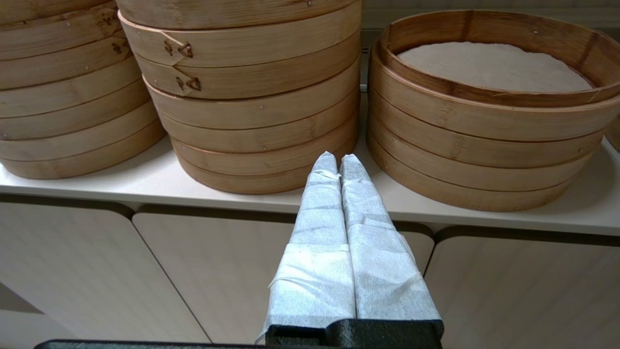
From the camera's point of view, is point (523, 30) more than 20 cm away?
Yes
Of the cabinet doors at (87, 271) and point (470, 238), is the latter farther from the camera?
No
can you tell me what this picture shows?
a gripper with its fingers wrapped in pale tape points toward round bamboo steamers sitting on a white counter above some cabinets.
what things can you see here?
there are stacked bamboo steamers, a white counter, cabinet fronts and a gripper with taped fingers.
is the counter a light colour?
yes, the counter is white.
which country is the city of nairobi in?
kenya
